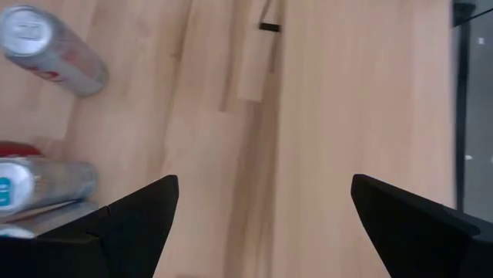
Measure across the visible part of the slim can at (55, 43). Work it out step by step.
Real size ≈ 6.0 cm
Opposite edges: (39, 75), (65, 26)
Apparent size = √((65 − 39)² + (75 − 26)²) = 55 px
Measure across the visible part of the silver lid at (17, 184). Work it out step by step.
Real size ≈ 4.5 cm
Opposite edges: (17, 160), (17, 211)
Apparent size = 211 − 160 = 51 px
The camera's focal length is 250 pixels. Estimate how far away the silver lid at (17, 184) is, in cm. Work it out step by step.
Distance = focal length × real size / apparent size = 250 × 4.5 / 51 = 22.1 cm
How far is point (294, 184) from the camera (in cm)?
24.1
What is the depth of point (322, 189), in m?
0.244
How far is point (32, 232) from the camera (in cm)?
22.4
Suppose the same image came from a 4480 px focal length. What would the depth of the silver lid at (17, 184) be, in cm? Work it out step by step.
Distance = focal length × real size / apparent size = 4480 × 4.5 / 51 = 395.3 cm
